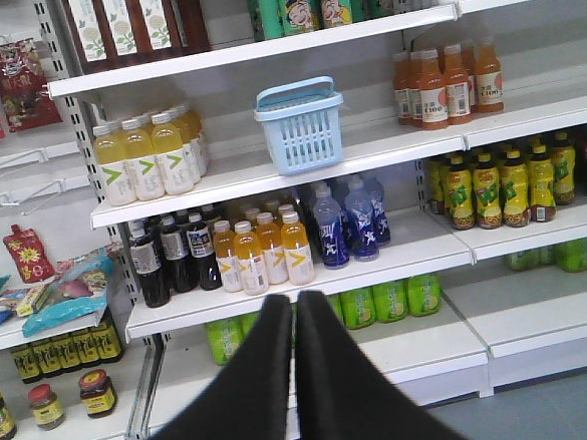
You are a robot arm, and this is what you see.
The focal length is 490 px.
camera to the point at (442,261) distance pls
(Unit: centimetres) around 127.5 cm
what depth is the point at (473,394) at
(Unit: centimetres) around 137.1 cm
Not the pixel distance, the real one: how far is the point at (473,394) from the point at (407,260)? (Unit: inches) around 16.6 in
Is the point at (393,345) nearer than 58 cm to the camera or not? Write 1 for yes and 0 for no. 0
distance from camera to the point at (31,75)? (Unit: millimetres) around 1278 mm
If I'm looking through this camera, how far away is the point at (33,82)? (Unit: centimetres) around 128.6 cm
